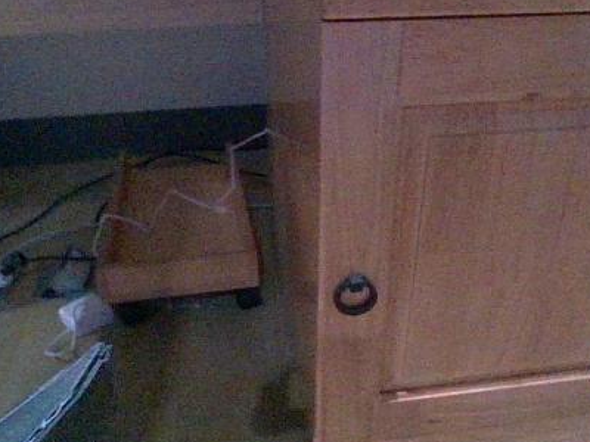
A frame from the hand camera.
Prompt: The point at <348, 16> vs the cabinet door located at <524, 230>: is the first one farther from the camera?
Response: No.

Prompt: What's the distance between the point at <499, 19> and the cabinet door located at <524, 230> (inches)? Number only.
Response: 7.8

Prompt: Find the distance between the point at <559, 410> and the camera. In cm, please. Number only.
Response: 66.5

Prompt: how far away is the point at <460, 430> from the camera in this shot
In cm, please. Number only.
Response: 65.9

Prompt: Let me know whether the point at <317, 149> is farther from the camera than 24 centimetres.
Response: Yes.

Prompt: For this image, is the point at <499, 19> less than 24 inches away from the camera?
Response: Yes.

